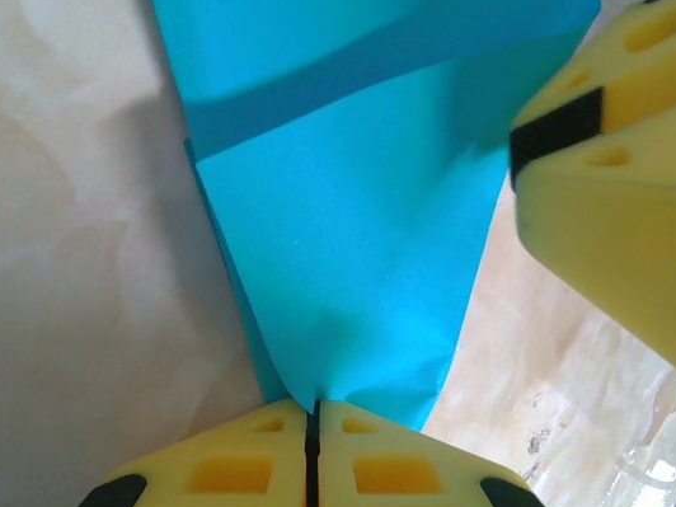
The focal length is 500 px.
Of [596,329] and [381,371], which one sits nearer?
[381,371]

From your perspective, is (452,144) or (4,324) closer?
(4,324)

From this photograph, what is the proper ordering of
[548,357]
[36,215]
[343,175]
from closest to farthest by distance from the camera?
[36,215]
[343,175]
[548,357]

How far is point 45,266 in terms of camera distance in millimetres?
63

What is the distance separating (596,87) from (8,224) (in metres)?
0.089

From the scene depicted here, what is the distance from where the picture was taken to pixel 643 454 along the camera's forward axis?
0.212 metres

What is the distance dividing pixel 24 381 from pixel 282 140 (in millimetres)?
50

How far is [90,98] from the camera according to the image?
0.062 metres

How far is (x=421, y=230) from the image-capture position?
0.320 feet

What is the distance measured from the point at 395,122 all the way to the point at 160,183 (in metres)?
0.042

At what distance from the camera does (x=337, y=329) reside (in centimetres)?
9.0

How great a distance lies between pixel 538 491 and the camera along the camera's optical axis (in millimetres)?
162

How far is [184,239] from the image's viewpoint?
0.074 m

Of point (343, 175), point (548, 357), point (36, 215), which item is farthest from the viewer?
point (548, 357)

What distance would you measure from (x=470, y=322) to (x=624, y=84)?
0.061 metres

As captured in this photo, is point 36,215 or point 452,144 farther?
point 452,144

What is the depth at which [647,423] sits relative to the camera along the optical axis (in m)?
0.208

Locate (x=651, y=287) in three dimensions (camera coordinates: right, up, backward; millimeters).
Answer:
(41, -4, -68)

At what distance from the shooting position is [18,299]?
0.062m

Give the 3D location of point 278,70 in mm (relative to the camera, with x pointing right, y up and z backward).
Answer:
(-9, 28, -75)

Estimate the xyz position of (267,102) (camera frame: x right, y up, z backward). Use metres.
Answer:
(-0.011, 0.023, -0.075)

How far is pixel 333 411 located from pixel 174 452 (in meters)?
0.027
